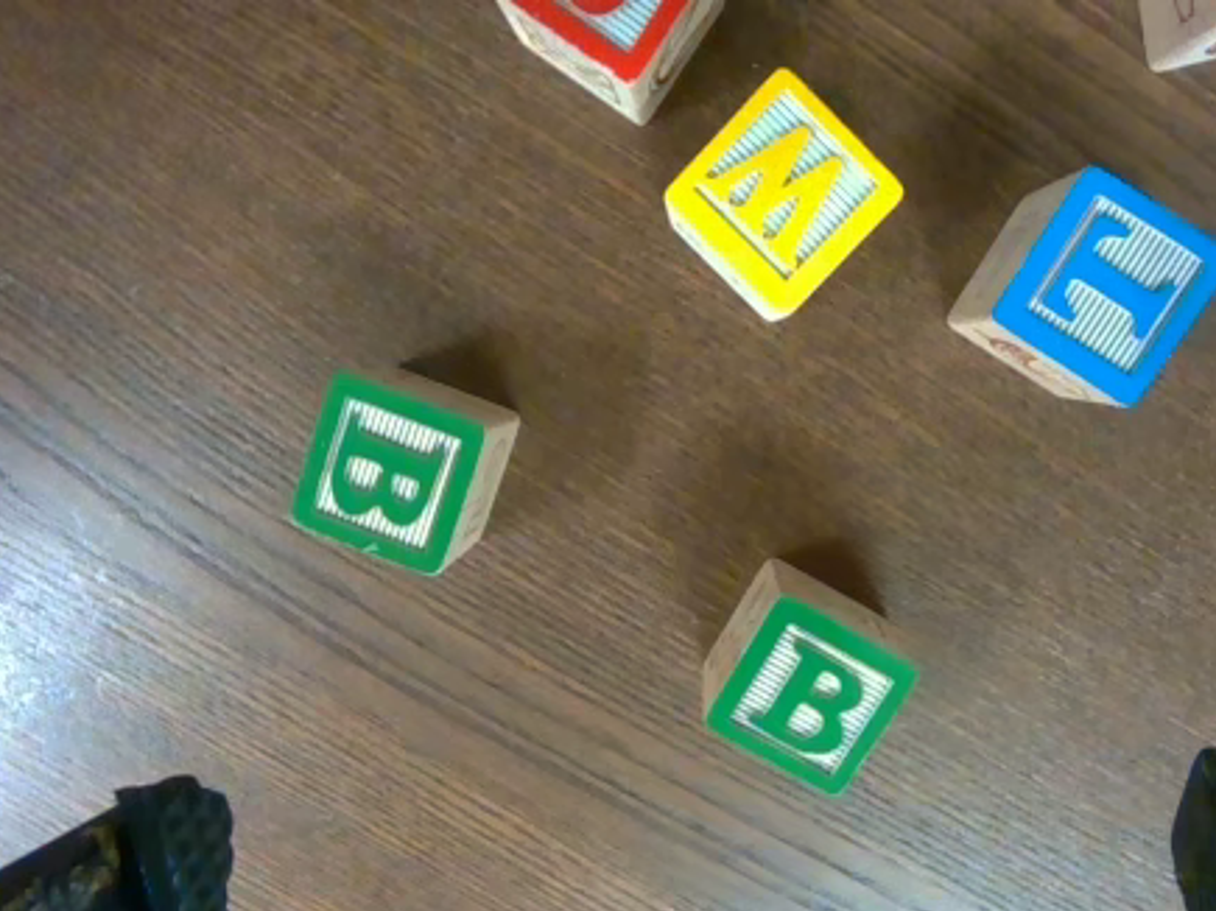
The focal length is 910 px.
**Grasp planning: width of the blue block located at 1116,280? Use inches. No need to be exact. Use a full sentence.**
The estimated width of the blue block located at 1116,280 is 1 inch.

